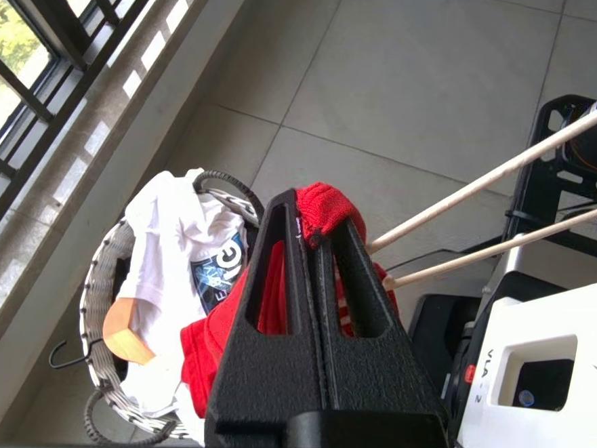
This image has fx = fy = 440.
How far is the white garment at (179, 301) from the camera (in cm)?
69.6
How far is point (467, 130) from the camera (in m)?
1.136
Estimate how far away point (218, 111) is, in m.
1.229
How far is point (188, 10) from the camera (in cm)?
101.5
